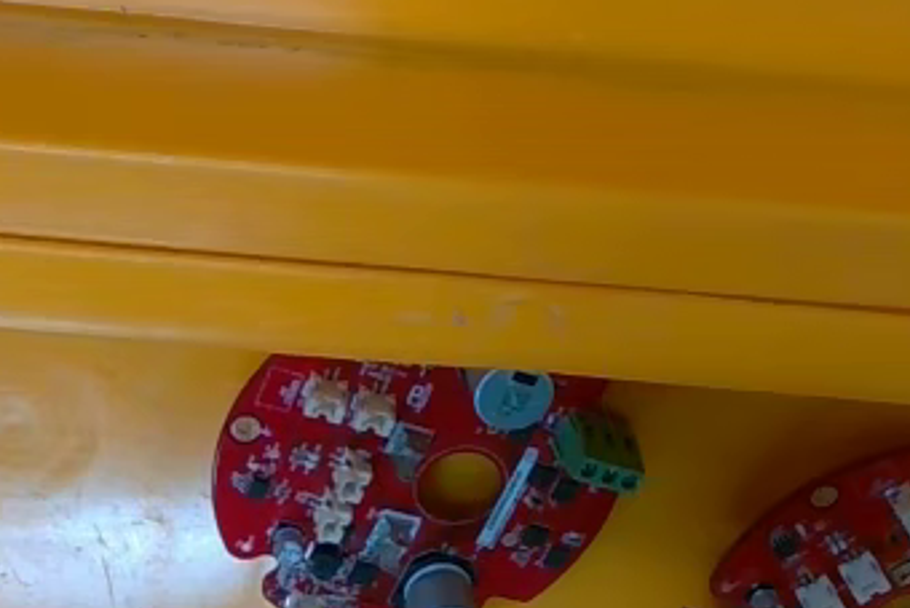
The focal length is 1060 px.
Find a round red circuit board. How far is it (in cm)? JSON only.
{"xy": [319, 459], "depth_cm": 22.5}
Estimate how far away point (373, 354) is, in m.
0.16
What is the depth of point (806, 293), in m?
0.16
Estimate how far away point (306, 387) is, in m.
0.22
